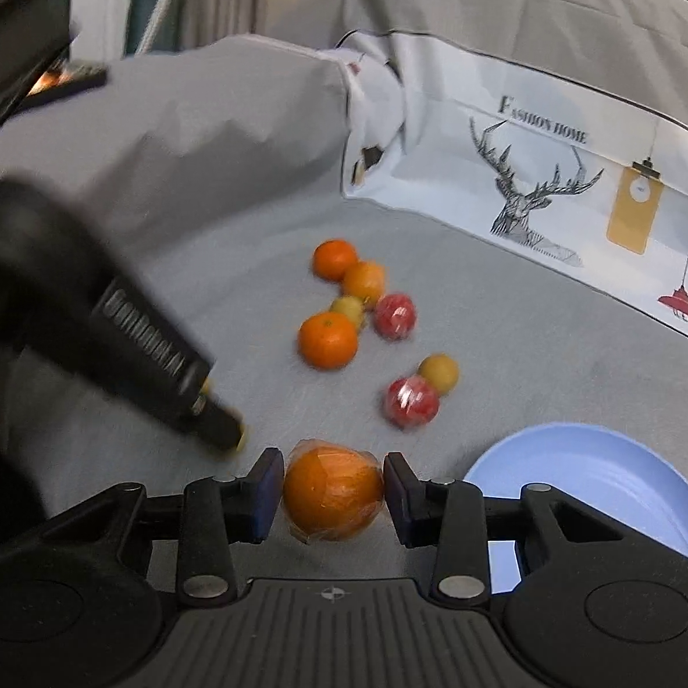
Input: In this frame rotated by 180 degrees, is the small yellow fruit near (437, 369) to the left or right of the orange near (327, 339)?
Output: left
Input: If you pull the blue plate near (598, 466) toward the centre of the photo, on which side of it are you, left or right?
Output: left
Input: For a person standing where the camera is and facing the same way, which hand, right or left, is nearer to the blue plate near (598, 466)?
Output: right
